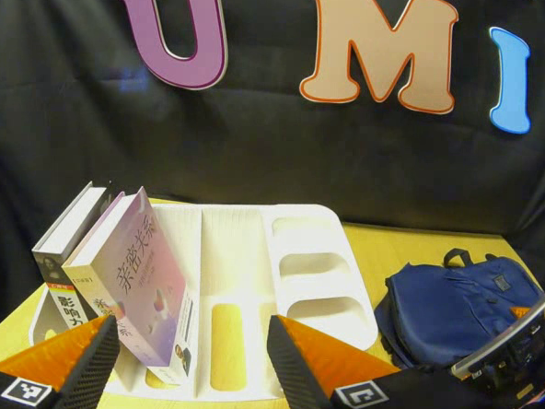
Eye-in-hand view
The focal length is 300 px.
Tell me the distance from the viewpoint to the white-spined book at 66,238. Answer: Roughly 7.6 inches from the viewpoint.
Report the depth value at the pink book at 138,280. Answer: That's 9.7 inches.
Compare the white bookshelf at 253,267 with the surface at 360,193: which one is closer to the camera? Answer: The white bookshelf at 253,267 sits closer.
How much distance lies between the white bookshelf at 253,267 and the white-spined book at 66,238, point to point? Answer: Straight line: 11.3 inches.
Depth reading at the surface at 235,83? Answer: About 19.9 inches from the camera.
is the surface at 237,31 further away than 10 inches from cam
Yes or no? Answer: Yes.
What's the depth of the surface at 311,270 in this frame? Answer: The depth is 13.0 inches.
